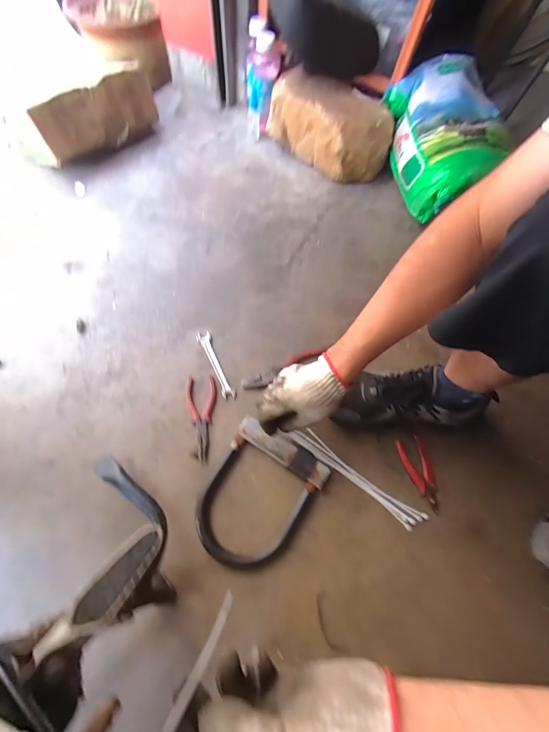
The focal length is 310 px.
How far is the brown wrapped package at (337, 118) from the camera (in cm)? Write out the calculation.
Edge pixels: (270, 100), (388, 155)
Real span parallel to the image plane ≈ 33.8 cm
Span in pixels = √((388 − 270)² + (155 − 100)²) = 130 px
Distance from the camera = focal length × real span / span in pixels = 310 × 33.8 / 130 = 80.6 cm
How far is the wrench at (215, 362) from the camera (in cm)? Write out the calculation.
Edge pixels: (202, 333), (229, 398)
Real span parallel to the image plane ≈ 13.1 cm
Span in pixels = √((229 − 202)² + (398 − 333)²) = 70 px
Distance from the camera = focal length × real span / span in pixels = 310 × 13.1 / 70 = 58.0 cm
